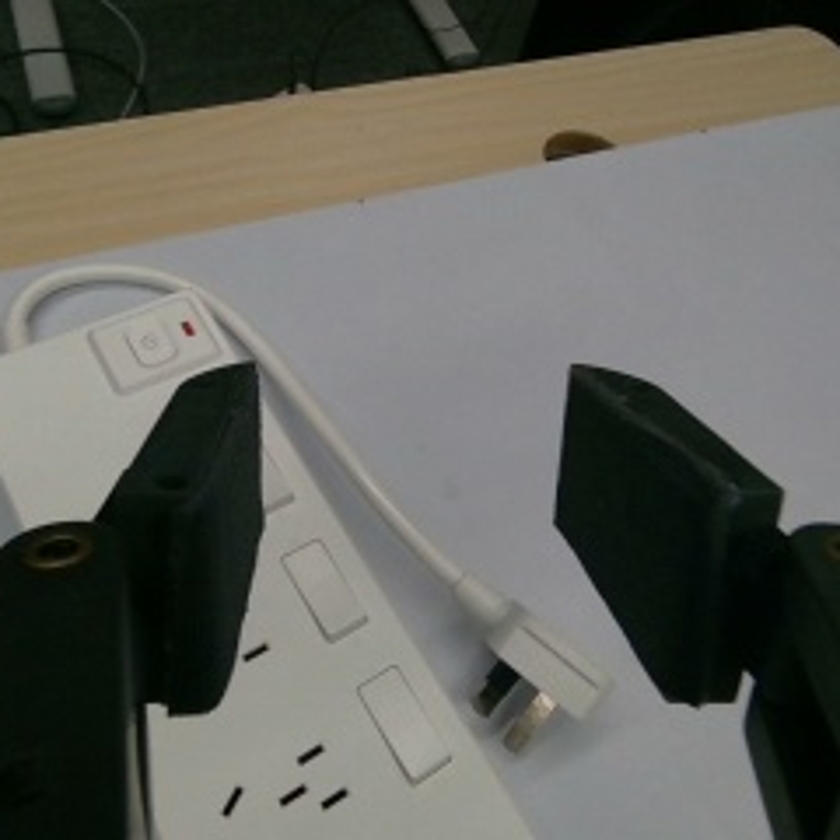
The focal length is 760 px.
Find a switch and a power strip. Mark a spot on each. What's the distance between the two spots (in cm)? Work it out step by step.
Switch: pixel (418, 750), depth ~ 20.6 cm
Power strip: pixel (330, 754), depth ~ 20.5 cm
Offset across the image ~ 2.4 cm
Depth offset = 20.6 - 20.5 = 0.1 cm
Total distance = sqrt(offset across the image**2 + depth offset**2) = sqrt(2.4**2 + 0.1**2) = 2.4 cm
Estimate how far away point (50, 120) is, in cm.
129.5
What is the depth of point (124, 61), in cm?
138.9
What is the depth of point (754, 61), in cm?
48.0
